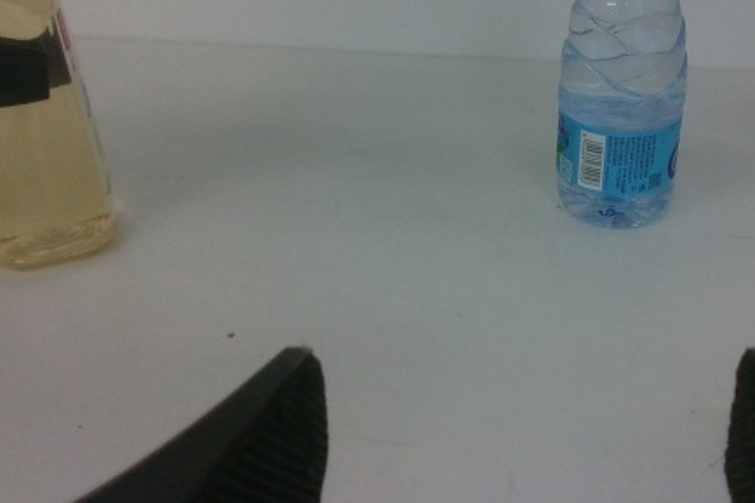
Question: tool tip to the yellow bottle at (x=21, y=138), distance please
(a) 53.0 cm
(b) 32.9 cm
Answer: (b)

